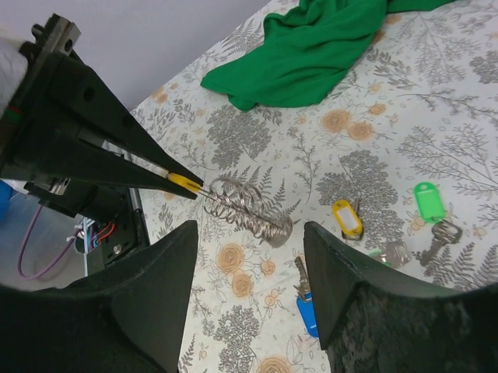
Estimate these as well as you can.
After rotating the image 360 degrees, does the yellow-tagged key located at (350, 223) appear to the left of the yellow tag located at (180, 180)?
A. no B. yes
A
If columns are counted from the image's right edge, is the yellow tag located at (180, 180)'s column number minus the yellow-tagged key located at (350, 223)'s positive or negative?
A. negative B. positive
B
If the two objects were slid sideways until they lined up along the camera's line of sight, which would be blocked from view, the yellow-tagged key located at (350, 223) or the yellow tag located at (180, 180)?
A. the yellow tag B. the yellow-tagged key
B
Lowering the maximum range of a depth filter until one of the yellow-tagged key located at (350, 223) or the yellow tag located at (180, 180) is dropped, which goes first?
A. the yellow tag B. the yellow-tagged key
B
